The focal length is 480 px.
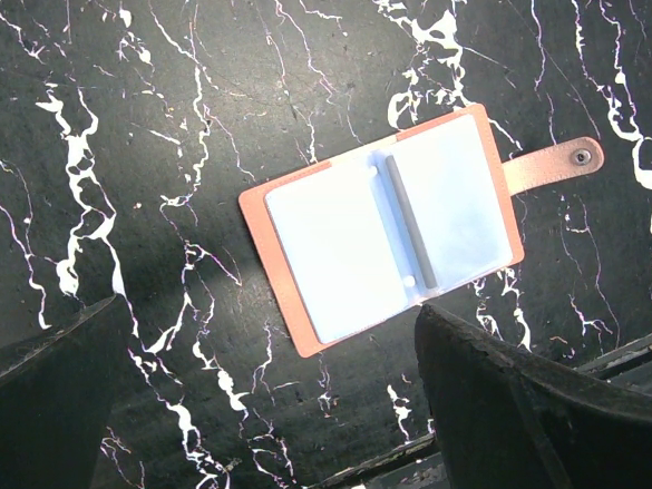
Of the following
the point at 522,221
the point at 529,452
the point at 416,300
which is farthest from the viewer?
the point at 522,221

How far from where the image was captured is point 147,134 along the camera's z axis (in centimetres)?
26.0

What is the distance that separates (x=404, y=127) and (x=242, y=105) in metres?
0.10

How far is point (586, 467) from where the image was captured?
7.0 centimetres

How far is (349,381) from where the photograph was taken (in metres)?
0.31

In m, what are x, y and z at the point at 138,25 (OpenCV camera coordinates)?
(-0.101, -0.119, 0.252)

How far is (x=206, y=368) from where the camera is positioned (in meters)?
0.28

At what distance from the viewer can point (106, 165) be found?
257 millimetres

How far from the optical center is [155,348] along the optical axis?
0.904 ft

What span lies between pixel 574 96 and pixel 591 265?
11.1cm

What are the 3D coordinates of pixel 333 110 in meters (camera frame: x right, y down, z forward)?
(0.004, -0.078, 0.284)

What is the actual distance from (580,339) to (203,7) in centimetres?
32.0

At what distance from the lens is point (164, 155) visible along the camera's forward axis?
10.38 inches

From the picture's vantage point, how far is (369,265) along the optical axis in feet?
0.94

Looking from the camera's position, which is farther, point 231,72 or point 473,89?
point 473,89

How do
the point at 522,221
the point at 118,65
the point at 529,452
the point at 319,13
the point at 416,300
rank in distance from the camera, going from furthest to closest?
the point at 522,221
the point at 416,300
the point at 319,13
the point at 118,65
the point at 529,452

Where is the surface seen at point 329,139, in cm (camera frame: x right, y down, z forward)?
(0.1, -6.1, 28.5)

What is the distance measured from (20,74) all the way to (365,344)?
251 millimetres

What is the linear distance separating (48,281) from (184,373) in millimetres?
95

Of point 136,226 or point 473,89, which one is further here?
point 473,89

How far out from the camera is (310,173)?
27.8 cm
